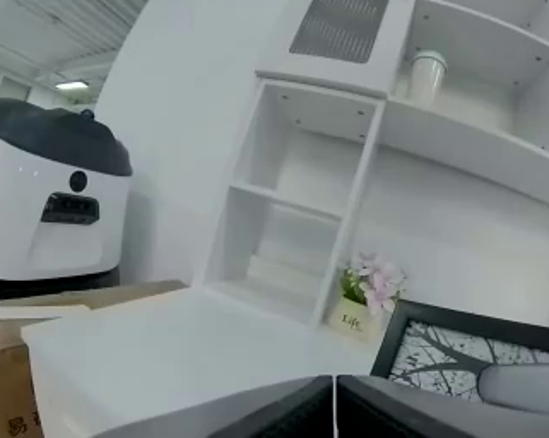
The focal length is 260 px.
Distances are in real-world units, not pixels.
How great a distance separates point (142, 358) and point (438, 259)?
70.1 cm

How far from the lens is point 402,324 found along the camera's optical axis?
174 mm

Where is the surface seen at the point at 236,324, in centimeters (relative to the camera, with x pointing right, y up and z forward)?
(-7.2, -18.7, 44.6)

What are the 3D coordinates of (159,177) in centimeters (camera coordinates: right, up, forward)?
(-43.5, 16.2, 98.3)

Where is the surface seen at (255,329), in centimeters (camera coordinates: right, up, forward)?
(-3.9, -19.7, 44.3)

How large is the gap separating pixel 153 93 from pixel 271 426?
50.24 inches

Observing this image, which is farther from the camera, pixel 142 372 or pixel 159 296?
pixel 159 296

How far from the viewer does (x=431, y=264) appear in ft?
2.022

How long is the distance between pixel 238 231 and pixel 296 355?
36.0cm

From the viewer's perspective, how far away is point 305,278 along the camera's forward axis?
71.5 centimetres

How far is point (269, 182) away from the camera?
747mm

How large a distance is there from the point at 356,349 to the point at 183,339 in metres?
0.314

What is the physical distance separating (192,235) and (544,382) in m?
0.937

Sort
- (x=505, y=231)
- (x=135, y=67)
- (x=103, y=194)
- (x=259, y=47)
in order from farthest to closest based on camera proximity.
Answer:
(x=135, y=67) > (x=259, y=47) > (x=103, y=194) > (x=505, y=231)

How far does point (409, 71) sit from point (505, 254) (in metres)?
0.583

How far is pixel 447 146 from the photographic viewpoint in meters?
0.526

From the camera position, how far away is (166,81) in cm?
104.1

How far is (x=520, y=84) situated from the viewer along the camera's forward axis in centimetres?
51.0

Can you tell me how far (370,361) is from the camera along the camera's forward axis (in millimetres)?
395

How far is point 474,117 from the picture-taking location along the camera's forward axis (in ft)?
1.963

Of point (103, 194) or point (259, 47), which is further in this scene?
point (259, 47)

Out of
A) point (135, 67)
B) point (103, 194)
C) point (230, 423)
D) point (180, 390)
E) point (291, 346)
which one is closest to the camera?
point (230, 423)

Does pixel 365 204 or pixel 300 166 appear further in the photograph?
pixel 300 166
